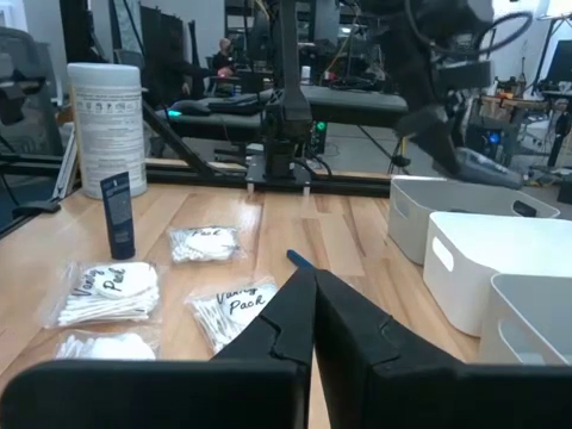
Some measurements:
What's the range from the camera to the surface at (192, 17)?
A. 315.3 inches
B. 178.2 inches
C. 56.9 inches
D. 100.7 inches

B. 178.2 inches

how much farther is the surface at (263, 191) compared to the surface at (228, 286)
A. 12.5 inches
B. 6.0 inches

A. 12.5 inches

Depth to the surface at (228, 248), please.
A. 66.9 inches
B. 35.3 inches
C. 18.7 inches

C. 18.7 inches

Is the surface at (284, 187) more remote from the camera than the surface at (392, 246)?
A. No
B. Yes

B. Yes

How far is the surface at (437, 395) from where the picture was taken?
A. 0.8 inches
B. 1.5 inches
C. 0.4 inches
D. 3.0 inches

B. 1.5 inches

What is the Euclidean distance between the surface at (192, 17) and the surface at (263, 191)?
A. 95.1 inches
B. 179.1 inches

B. 179.1 inches

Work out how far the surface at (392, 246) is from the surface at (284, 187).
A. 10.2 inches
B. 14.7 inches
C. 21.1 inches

A. 10.2 inches

